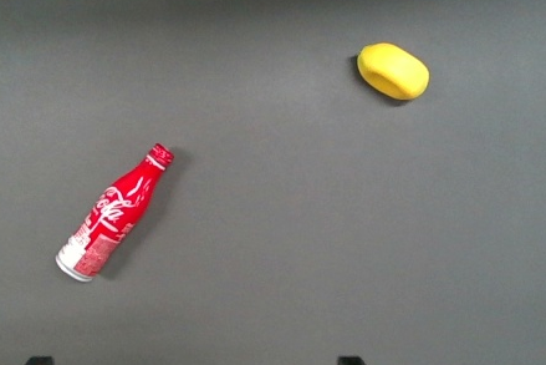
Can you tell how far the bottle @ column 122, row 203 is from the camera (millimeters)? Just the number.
553
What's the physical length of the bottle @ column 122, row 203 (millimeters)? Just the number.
185
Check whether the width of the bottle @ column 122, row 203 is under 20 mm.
Nope
